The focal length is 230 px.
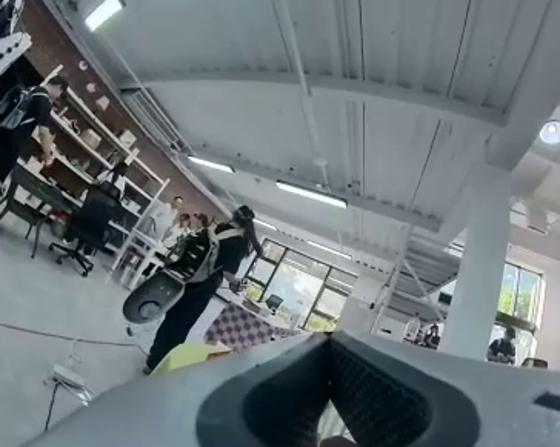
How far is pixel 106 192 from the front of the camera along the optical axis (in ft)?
10.52

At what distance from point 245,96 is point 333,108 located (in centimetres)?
125.4

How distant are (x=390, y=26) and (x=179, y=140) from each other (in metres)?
4.72

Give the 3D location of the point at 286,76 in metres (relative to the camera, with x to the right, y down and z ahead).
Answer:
(0.026, -1.499, 2.143)

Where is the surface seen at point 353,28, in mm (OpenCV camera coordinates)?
(510, -1545, 1439)

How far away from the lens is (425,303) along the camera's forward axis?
5.088ft

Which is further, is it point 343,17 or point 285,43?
point 285,43

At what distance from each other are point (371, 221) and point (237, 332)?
3061mm

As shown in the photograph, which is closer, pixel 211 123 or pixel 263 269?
pixel 211 123

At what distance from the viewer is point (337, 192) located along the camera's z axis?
3.71 m

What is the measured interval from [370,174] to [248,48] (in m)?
2.15

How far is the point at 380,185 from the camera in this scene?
9.999 ft

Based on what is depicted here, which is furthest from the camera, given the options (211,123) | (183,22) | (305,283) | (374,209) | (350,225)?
(305,283)

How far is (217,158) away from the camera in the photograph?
4.92 m

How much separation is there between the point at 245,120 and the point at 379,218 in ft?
9.14

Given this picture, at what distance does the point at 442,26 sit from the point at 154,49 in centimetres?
364.3

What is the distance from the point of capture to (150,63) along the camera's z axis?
3.17 meters

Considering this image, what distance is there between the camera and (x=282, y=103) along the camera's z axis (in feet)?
8.75

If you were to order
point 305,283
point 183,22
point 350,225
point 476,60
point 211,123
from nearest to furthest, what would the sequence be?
point 476,60 → point 183,22 → point 211,123 → point 350,225 → point 305,283

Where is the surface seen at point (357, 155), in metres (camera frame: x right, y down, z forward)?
(0.970, -0.871, 2.775)

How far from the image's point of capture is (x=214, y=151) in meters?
4.96

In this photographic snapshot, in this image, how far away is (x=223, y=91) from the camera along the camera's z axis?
9.812 ft

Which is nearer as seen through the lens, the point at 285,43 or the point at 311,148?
the point at 285,43
